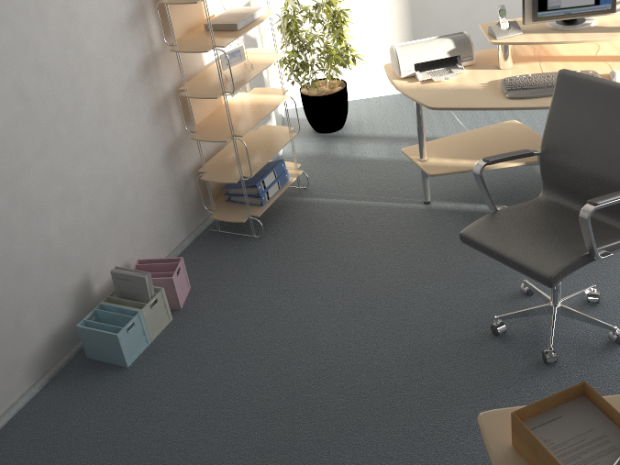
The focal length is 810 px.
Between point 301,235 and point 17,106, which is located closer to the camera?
point 17,106

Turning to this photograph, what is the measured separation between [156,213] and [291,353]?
120 centimetres

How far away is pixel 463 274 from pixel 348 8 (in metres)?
2.58

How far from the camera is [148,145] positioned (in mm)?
4263

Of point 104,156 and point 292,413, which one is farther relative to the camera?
point 104,156

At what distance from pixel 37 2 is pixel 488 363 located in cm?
247

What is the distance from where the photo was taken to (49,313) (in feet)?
12.4

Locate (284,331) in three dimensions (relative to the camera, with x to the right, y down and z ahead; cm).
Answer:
(-12, 47, 386)

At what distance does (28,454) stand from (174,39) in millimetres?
2150

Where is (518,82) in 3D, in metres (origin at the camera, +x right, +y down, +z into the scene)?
(1.05, -0.76, 4.06)

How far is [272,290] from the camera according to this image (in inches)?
164

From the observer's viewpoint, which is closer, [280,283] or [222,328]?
[222,328]

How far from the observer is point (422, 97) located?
13.6ft

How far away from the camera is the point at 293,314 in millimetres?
3960

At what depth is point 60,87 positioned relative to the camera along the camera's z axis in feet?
12.0

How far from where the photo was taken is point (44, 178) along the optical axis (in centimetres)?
364

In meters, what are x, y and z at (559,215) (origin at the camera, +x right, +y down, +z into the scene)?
(1.05, -0.07, 3.43)

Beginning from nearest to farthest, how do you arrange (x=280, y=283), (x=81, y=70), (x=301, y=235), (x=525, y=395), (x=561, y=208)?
(x=525, y=395), (x=561, y=208), (x=81, y=70), (x=280, y=283), (x=301, y=235)

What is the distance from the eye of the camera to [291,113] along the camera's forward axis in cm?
608

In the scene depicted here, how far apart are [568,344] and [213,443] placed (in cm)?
155

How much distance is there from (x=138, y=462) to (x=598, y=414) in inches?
75.2

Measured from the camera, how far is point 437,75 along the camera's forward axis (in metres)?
4.33

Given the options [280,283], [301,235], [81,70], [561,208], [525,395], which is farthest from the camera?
[301,235]
